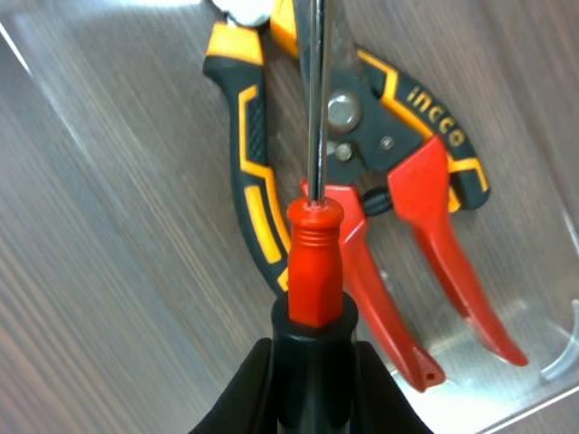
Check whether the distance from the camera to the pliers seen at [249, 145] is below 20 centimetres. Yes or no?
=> Yes.
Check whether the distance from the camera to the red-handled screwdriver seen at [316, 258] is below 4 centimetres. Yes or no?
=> No.
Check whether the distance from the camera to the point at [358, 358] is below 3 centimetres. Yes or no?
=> No.
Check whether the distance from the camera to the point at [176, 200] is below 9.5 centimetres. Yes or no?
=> No.
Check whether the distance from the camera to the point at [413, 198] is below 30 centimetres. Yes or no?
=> Yes.
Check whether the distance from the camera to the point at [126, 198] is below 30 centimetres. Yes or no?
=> Yes.
